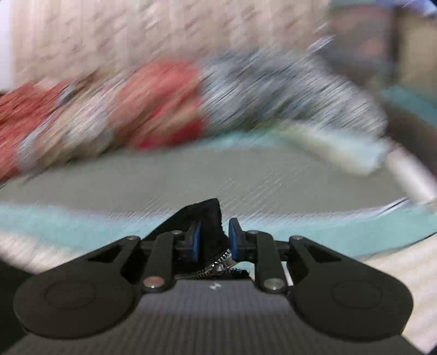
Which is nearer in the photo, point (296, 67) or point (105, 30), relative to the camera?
point (296, 67)

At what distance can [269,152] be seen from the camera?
482 mm

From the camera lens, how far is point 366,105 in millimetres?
500

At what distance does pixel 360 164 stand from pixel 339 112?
6.28 inches

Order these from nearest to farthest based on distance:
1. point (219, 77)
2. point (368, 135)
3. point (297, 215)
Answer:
point (297, 215)
point (368, 135)
point (219, 77)

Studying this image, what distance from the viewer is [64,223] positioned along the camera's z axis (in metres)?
0.338

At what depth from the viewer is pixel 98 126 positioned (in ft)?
1.676

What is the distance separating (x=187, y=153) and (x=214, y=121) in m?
0.109

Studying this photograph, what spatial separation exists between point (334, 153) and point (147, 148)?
48.8cm

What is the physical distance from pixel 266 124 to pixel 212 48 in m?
0.700

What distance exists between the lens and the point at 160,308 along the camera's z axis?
0.145 ft

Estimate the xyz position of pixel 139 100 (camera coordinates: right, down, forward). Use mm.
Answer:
(-208, -206, 508)

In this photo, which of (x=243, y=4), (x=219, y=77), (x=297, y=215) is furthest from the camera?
(x=243, y=4)

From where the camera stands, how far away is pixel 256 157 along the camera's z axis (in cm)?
47.1

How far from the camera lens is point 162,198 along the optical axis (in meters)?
0.386

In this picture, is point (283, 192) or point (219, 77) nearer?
point (283, 192)

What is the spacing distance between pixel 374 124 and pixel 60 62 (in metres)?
1.683

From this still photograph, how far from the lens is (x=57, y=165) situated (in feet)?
1.765

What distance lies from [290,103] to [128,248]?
21.14 inches

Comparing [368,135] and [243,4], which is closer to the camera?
[368,135]

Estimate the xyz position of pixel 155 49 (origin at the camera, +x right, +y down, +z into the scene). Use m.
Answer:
(-0.325, -0.692, 0.934)

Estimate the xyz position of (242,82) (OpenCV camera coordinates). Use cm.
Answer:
(7.8, -26.1, 53.3)

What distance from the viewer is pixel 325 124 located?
468mm
